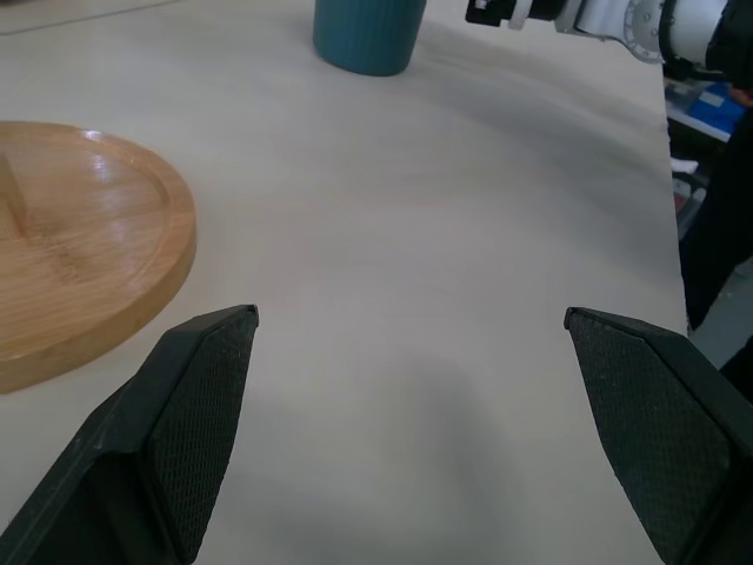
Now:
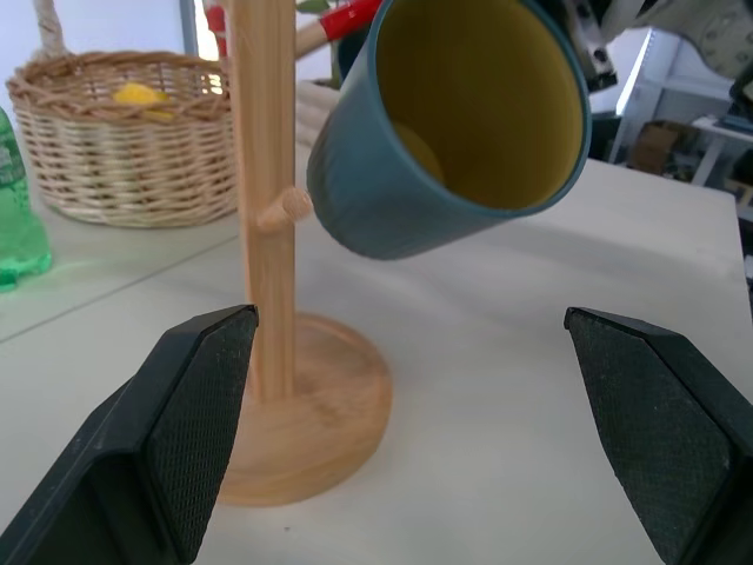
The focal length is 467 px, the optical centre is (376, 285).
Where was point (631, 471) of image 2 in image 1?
on the gripper
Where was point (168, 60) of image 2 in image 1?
out of view
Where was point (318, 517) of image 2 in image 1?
[43, 420]
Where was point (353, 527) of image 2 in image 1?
hidden
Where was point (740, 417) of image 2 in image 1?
on the gripper
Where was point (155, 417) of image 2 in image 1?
on the gripper
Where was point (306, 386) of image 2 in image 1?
[54, 230]
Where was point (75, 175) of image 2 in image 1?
out of view
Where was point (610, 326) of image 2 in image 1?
on the gripper
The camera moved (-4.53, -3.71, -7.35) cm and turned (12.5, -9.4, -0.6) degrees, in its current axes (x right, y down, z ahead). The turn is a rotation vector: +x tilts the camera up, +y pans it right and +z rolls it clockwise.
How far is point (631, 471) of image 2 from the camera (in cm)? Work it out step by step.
In image 1: it moves with the camera, so can't triangulate
Depth by eye ≈ 7.8 cm
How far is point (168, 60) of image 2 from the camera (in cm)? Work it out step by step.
In image 1: out of view, so can't triangulate
Depth by eye ≈ 45.7 cm
